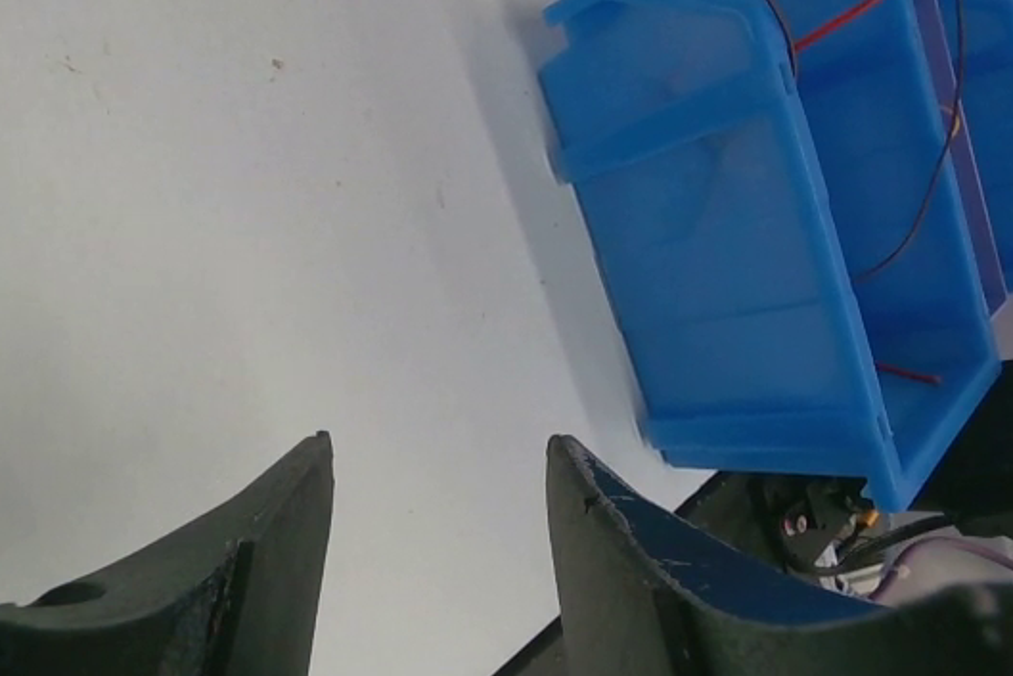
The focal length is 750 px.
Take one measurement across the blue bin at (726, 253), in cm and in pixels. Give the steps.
True size ≈ 17.7 cm
Edges: (603, 276), (954, 194)
Apparent size = sqrt((954 - 603)^2 + (276 - 194)^2) = 360 px
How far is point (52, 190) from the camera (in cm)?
21.6
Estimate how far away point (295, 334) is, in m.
0.261
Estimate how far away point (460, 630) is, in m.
0.292
